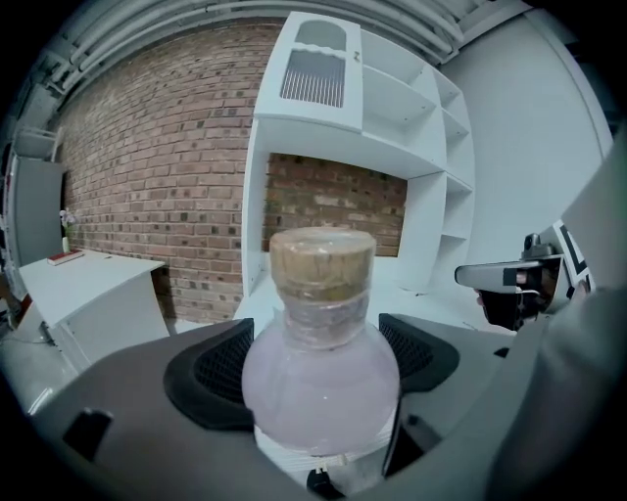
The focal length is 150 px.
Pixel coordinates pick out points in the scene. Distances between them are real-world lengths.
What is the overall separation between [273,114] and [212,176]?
0.449 m

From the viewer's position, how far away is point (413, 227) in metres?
0.629

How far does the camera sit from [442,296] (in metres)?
0.485

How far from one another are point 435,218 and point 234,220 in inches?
34.66

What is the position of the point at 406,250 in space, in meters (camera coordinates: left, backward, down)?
(-0.466, -0.674, 0.009)

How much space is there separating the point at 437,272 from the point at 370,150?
0.750 metres

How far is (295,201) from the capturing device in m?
0.663

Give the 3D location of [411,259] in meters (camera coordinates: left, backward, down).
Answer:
(-0.473, -0.633, 0.056)

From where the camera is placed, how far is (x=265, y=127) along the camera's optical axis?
35.8cm

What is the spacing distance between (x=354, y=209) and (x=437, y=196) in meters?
0.387

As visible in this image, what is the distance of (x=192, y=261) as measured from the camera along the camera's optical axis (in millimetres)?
624

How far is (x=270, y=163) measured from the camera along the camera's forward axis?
0.605m

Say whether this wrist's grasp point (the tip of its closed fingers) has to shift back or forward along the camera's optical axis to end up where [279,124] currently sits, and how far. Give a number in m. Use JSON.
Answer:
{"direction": "forward", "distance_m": 0.236}

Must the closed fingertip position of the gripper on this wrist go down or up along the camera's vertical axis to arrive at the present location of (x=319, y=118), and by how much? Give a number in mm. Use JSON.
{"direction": "up", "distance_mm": 396}

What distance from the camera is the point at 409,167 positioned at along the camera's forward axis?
515 mm

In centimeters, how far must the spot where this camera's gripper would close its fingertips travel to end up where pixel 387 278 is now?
65.8

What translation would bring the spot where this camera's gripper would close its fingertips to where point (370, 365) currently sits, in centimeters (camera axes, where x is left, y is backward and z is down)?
(-2.0, 5.2, 0.3)

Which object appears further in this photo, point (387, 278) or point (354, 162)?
point (387, 278)

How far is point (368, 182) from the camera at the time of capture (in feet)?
2.309

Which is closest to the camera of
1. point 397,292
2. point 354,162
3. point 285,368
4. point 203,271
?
point 285,368

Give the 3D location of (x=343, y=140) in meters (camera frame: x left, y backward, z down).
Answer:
(-0.097, -0.409, -0.347)

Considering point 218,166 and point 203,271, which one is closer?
point 218,166

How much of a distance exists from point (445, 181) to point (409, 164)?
6.42 inches

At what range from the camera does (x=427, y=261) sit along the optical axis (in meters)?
0.543

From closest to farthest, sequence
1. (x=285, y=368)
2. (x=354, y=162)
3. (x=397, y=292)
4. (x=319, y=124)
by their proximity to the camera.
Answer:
(x=285, y=368), (x=319, y=124), (x=397, y=292), (x=354, y=162)

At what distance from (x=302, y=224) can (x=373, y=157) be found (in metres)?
0.421

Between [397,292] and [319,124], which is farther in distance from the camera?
[397,292]
